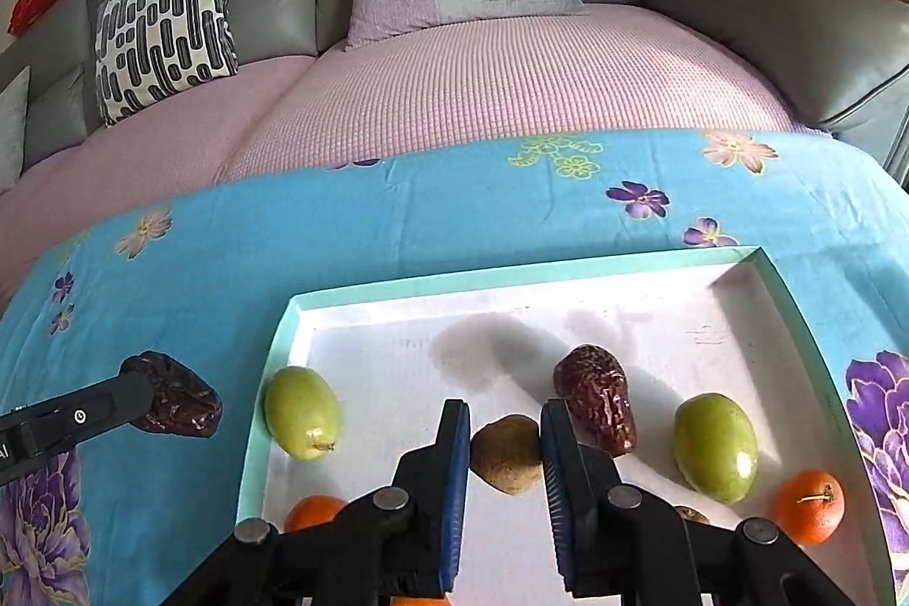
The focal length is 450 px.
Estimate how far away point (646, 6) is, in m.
0.738
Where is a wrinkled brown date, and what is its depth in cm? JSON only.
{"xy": [589, 376], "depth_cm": 19.7}
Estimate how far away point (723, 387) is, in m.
0.216
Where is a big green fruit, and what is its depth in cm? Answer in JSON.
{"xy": [715, 450], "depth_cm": 16.6}
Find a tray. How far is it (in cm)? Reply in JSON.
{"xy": [691, 320], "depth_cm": 24.6}
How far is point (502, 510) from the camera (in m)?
0.189
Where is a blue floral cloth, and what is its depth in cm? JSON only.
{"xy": [197, 277], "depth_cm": 31.5}
